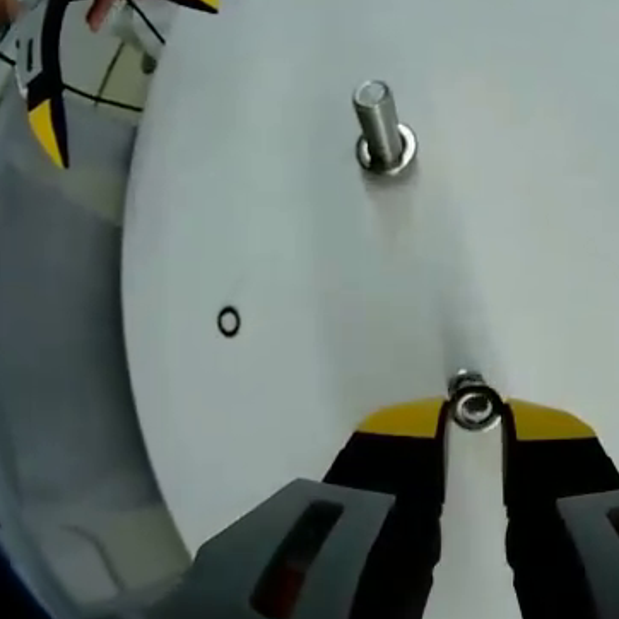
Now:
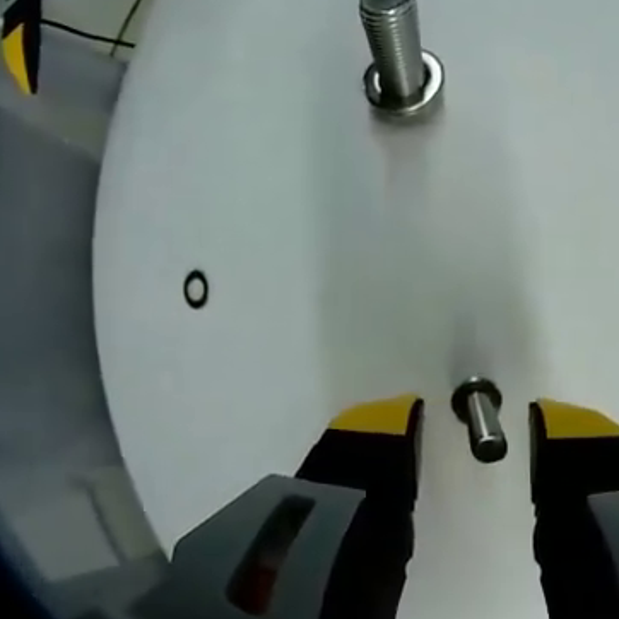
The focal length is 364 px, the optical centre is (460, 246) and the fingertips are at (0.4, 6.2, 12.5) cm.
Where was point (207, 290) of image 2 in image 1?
[239, 322]
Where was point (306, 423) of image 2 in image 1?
[331, 431]
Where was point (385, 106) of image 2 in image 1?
[373, 169]
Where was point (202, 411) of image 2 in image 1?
[238, 427]
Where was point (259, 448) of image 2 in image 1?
[289, 458]
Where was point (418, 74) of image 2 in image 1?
[397, 144]
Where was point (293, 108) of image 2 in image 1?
[297, 171]
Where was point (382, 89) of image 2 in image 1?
[370, 156]
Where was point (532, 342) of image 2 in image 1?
[507, 353]
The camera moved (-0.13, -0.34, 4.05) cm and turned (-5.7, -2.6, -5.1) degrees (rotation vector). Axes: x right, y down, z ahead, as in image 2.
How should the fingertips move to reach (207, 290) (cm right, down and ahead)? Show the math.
Match in image 1: (239, 322)
Lens distortion: too large to triangulate
Depth ≈ 14.5 cm
Right of the camera ≈ -12.3 cm
Down from the camera ≈ 2.2 cm
Offset = (right, down, depth) - fingertips = (-12.3, 2.2, 14.5) - (0.4, 6.2, 12.5) = (-12.7, -4.0, 2.0) cm
Between the fingers? no
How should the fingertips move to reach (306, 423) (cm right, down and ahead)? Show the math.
Match in image 1: (331, 431)
Lens distortion: large, but it has little effect on this depth
With the camera's turn undone = (331, 431) rotated by (5.7, 2.6, 5.1) degrees = (341, 375)
Parallax in y = 375 - 423 = -48 px
Pixels from centre = 375 - 246 = 129 px
Depth = (focal length * move down - pixels from centre * move ahead) / parallax = (364 * (-0.34) - 129 * 4.05) / (-48) = (-123.76 - 522.45) / (-48) = -646.21 / (-48) = 13.5 cm
Right of the camera ≈ -6.7 cm
Down from the camera ≈ 7.7 cm
Offset = (right, down, depth) - fingertips = (-6.7, 7.7, 13.5) - (0.4, 6.2, 12.5) = (-7.1, 1.5, 1.0) cm
Between the fingers? no
